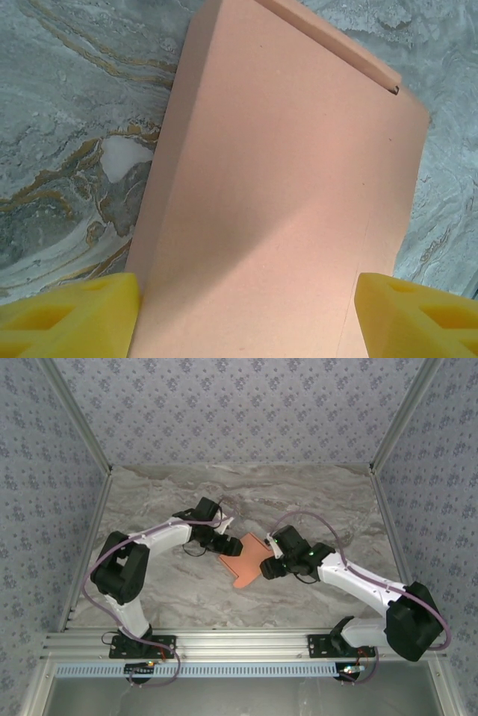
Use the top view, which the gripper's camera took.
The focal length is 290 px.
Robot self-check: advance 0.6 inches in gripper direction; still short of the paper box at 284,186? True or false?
True.
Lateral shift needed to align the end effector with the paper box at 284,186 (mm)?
Right by 15 millimetres.
